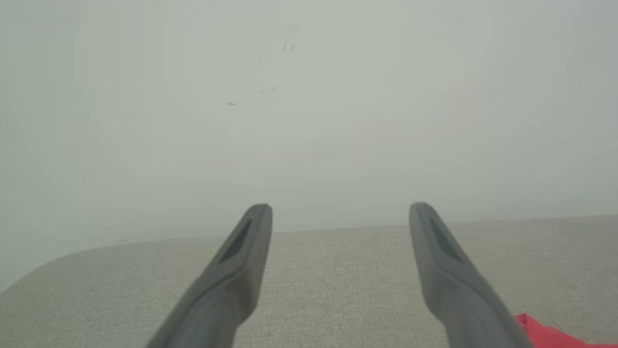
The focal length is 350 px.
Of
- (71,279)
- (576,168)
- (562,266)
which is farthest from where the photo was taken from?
(576,168)

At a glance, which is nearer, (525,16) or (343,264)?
(343,264)

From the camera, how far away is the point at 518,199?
0.689 metres

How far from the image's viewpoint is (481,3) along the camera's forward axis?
0.571 m

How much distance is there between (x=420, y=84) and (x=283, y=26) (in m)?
0.254

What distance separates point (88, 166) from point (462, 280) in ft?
2.465

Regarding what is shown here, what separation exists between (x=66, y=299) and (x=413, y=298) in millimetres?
377

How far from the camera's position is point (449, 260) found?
0.249 feet

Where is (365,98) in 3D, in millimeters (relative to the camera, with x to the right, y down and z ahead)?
(101, -136, 626)

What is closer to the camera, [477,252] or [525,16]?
[477,252]

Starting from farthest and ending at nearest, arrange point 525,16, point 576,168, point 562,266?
point 576,168 > point 525,16 > point 562,266

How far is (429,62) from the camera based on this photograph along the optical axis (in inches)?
23.77

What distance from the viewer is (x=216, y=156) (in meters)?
0.669

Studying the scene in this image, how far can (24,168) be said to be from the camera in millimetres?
690

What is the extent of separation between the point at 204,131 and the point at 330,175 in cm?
24.0

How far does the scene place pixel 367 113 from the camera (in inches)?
24.99

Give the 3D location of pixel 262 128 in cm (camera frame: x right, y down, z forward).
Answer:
(-8.2, -8.1, 64.9)

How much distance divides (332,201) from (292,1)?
0.358 m

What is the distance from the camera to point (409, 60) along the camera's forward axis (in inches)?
23.74

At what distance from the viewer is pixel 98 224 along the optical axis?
72.5 centimetres

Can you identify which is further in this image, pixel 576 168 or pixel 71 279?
pixel 576 168

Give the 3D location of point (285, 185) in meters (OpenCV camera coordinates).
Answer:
(-0.044, 0.021, 0.683)

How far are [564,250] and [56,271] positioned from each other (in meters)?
0.652
